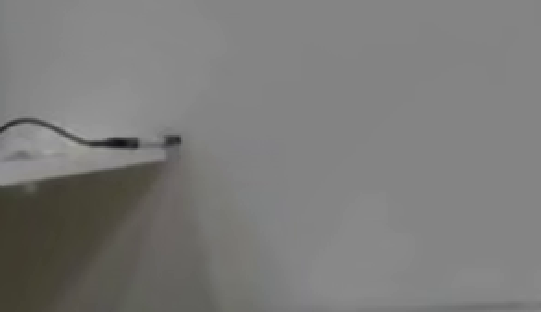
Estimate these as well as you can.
Give the depth of the point at (124, 109) relative to the camera. 72.9 cm
how far away is the point at (150, 215) from the camera in this shot 72.6 cm
Looking at this photo, what's the depth of the point at (314, 60)? 66.3 cm
Which sits in front relative to the camera, the point at (39, 204) or the point at (482, 242)? the point at (482, 242)
Length of the straight line joining the point at (39, 204) and the point at (314, 60)? 36.9 cm
Could you tell me how far apart the point at (364, 54) and the point at (150, 215) really are? 30.6 cm
i need the depth for the point at (480, 48) 61.2 cm
How far is the point at (364, 54) from me, looking through this camera? 64.7 cm
